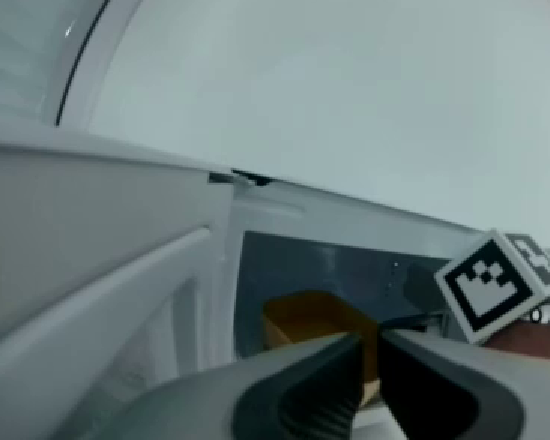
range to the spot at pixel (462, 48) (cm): 43.2
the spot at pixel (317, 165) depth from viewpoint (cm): 47.7
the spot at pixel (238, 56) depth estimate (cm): 43.2
